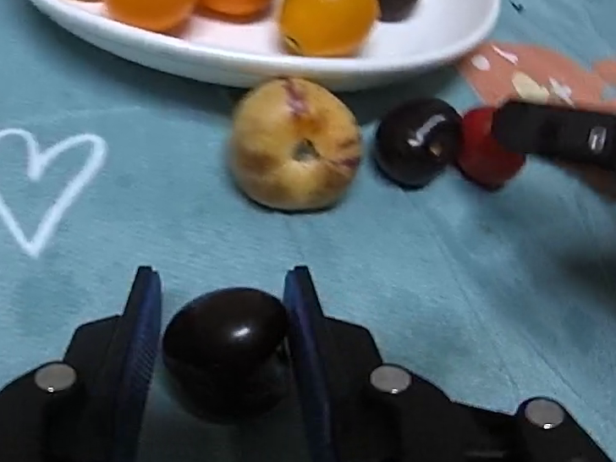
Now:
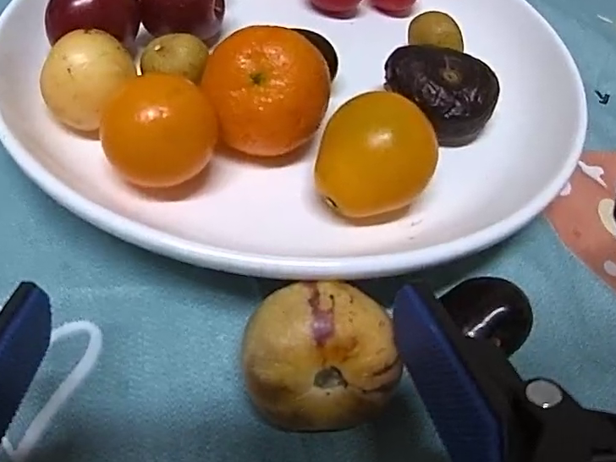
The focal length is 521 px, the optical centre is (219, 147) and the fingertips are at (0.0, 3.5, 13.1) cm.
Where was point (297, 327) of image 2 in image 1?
[277, 105]
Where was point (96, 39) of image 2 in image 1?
out of view
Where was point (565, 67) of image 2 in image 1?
out of view
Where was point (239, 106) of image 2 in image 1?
out of view
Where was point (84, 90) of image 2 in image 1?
out of view
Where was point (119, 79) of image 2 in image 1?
out of view
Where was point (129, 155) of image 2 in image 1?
[127, 0]
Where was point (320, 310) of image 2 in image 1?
[295, 92]
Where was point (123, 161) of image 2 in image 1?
[121, 6]
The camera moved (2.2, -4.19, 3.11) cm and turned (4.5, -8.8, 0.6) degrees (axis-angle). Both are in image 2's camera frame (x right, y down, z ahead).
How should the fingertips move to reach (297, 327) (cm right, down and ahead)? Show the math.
In image 1: (277, 105)
Lens distortion: small
Without the rotation = (277, 105) rotated by (-4.5, 8.8, -0.6) degrees = (360, 144)
Parallax in y = 144 − 327 = -183 px
Pixels from centre = 144 − 147 = -3 px
Depth = (focal length × move down − pixels from centre × move ahead) / parallax = (521 × (-4.19) − (-3) × 3.11) / (-183) = (-2182.99 − (-9.33)) / (-183) = -2173.66 / (-183) = 11.9 cm
Right of the camera ≈ 1.9 cm
Down from the camera ≈ 4.3 cm
Offset = (right, down, depth) − fingertips = (1.9, 4.3, 11.9) − (0.0, 3.5, 13.1) = (1.9, 0.8, -1.2) cm
Between the fingers? yes
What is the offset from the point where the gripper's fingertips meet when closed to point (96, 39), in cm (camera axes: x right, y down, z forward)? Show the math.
In image 1: out of view, so can't triangulate
Estimated depth ≈ 17.7 cm
Right of the camera ≈ -4.3 cm
Down from the camera ≈ -3.8 cm
Offset = (right, down, depth) − fingertips = (-4.3, -3.8, 17.7) − (0.0, 3.5, 13.1) = (-4.3, -7.3, 4.6) cm
Between the fingers? no
